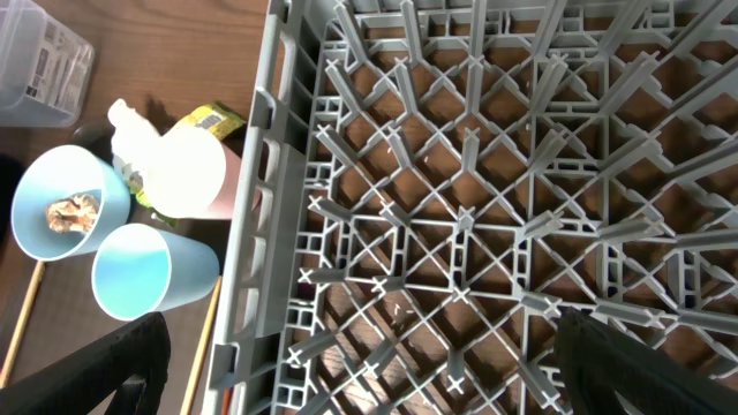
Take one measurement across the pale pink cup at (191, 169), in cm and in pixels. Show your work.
Physical size ~ 7.4 cm
Edge pixels: (184, 216), (199, 128)
Apparent size = sqrt((199 - 184)**2 + (216 - 128)**2) = 89 px
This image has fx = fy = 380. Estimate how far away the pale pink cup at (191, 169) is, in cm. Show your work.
Depth = focal length * physical size / apparent size = 380 * 7.4 / 89 = 31.6 cm
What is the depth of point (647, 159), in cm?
29.9
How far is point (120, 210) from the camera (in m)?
0.393
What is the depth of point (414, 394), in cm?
30.9
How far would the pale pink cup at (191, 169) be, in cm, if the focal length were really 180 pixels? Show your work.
Depth = focal length * physical size / apparent size = 180 * 7.4 / 89 = 15.0 cm
